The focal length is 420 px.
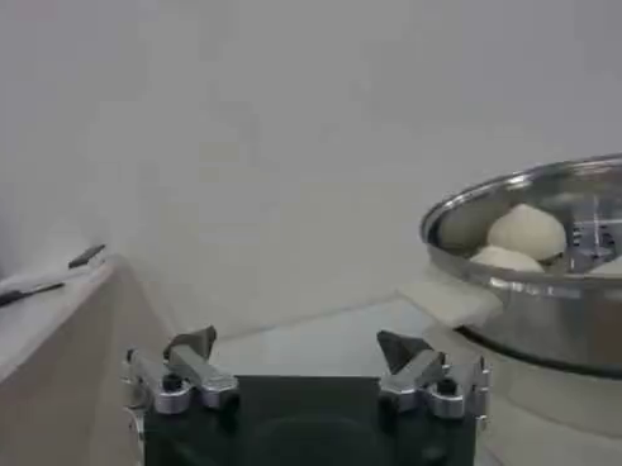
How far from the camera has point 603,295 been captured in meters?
0.264

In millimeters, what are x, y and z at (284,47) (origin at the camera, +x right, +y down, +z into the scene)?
(-41, -281, 629)

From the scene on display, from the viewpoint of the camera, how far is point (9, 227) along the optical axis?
69.3 centimetres

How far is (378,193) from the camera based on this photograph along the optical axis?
70.4 cm

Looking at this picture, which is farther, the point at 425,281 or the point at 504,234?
the point at 504,234

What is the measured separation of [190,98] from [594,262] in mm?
568

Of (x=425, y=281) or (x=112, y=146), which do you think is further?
(x=112, y=146)

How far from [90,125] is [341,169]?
0.415 meters

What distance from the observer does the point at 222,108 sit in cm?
65.3

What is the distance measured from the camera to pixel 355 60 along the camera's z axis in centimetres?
63.8

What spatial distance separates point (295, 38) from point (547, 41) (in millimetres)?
369

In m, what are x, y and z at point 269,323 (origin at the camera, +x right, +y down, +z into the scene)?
(-0.079, 0.167, 0.769)

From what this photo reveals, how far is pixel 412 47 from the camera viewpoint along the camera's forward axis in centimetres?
63.4

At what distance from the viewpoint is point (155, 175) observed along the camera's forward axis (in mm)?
681

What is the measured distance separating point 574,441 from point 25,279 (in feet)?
2.452

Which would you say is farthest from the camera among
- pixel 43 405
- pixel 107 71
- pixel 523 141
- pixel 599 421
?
pixel 43 405

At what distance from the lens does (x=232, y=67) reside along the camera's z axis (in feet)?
2.084

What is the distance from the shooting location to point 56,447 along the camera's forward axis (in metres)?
0.830

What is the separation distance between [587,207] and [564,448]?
10.75 inches

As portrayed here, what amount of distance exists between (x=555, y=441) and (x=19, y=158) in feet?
2.637

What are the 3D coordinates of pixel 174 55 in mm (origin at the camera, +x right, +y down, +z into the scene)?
(-211, -274, 626)

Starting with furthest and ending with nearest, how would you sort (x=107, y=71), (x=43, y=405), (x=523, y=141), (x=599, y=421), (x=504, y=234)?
1. (x=43, y=405)
2. (x=523, y=141)
3. (x=107, y=71)
4. (x=504, y=234)
5. (x=599, y=421)

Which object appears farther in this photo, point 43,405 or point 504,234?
point 43,405
